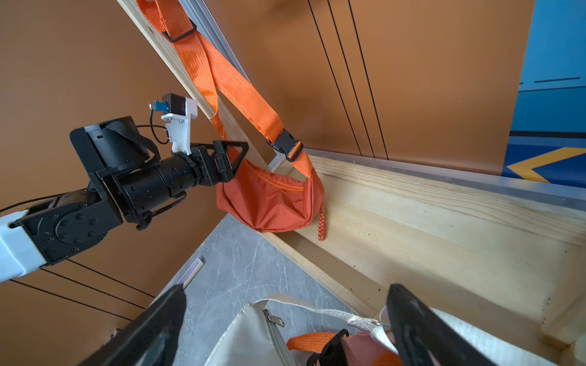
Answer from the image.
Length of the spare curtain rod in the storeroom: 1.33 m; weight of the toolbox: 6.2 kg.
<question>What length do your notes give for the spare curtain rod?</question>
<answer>The spare curtain rod is listed as 1.33 m long.</answer>
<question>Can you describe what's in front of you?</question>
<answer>A black robotic gripper on another arm is reaching toward an orange-red bag with a wide strap, beside a light wooden shelf or box. Below it, an open pale bag holds some orange and dark items, and the dark tips of my own gripper show at the bottom. Brown panels and a grey surface fill much of the background.</answer>
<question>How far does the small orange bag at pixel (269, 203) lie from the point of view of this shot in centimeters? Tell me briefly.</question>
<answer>45.7 centimeters from the camera.</answer>
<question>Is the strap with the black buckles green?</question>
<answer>No, that strap is orange.</answer>
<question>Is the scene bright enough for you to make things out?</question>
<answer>Yes, the scene is evenly lit and most objects are easy to make out.</answer>
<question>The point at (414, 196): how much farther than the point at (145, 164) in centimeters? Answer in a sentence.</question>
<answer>It's 9.9 centimeters deeper.</answer>
